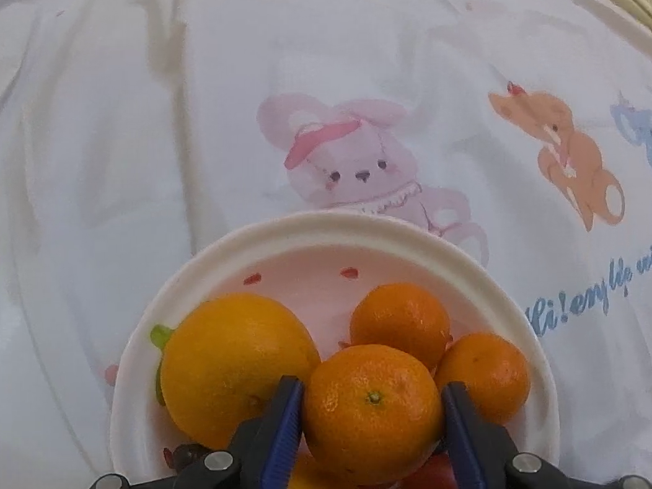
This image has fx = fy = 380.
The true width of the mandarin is 4.0 centimetres.
